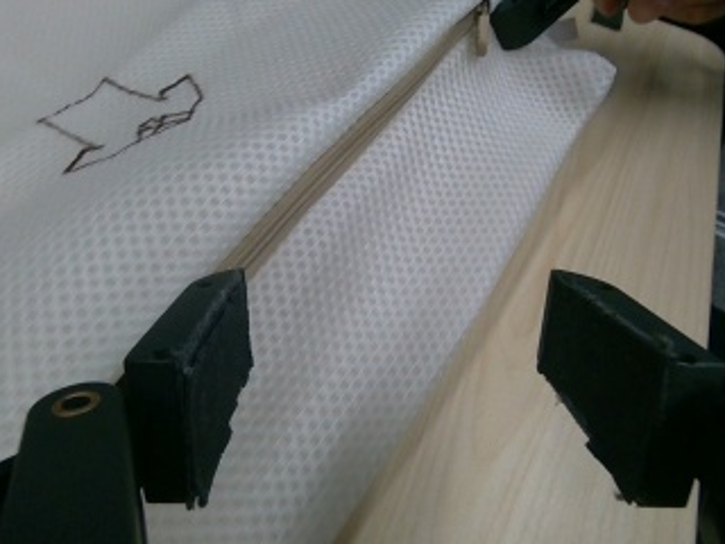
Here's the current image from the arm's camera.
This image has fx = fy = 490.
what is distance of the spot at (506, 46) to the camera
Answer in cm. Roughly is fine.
roughly 22 centimetres
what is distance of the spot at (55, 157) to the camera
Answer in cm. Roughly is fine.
roughly 19 centimetres
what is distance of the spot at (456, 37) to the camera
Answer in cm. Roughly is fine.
roughly 21 centimetres
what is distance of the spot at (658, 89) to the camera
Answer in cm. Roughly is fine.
roughly 30 centimetres
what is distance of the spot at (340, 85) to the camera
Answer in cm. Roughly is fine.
roughly 17 centimetres
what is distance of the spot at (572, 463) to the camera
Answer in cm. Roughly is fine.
roughly 16 centimetres
